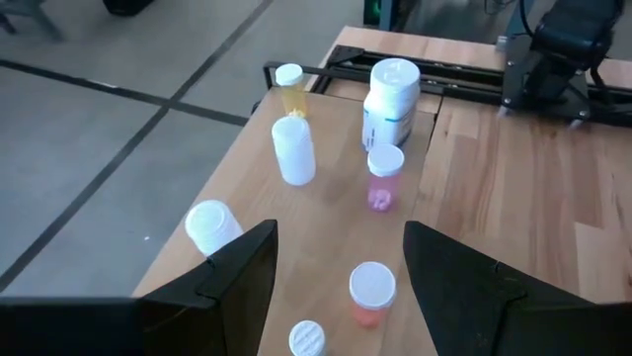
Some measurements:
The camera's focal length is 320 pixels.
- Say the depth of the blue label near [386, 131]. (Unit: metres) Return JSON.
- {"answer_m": 0.281}
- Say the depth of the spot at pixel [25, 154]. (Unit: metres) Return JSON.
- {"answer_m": 1.786}
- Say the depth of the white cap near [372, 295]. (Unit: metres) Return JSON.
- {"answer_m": 0.180}
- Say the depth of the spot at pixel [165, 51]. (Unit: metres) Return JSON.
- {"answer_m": 2.299}
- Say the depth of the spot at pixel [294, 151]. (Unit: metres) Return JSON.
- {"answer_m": 0.270}
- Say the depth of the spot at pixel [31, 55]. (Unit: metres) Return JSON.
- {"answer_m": 2.404}
